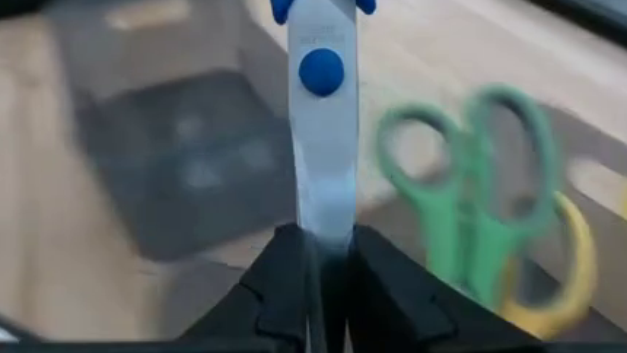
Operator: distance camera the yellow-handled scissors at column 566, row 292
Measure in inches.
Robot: Looks like 7.9in.
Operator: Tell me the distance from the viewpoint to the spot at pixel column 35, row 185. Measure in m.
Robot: The camera is 0.298m from the spot at pixel column 35, row 185.
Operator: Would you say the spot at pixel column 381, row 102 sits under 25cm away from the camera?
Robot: no
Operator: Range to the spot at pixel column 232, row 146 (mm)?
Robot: Estimated at 210mm.
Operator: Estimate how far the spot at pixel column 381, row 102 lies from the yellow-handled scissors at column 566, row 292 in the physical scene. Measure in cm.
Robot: Best guess: 20.5cm.
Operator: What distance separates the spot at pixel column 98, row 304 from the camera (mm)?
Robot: Approximately 237mm.
